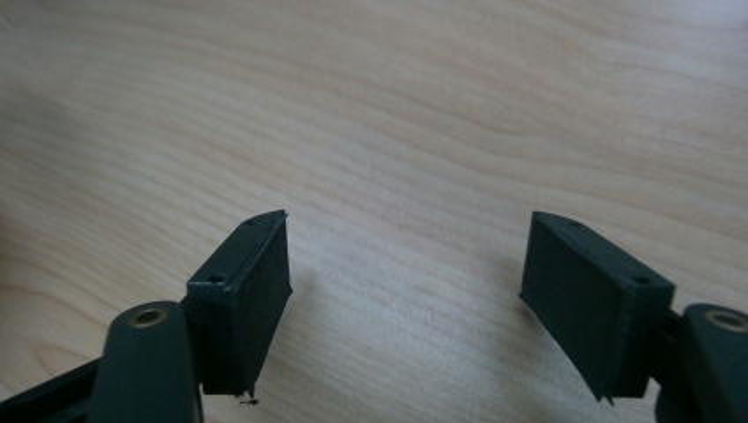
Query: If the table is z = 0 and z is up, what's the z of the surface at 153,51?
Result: 0.000 m
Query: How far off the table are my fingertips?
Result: 0.023 m
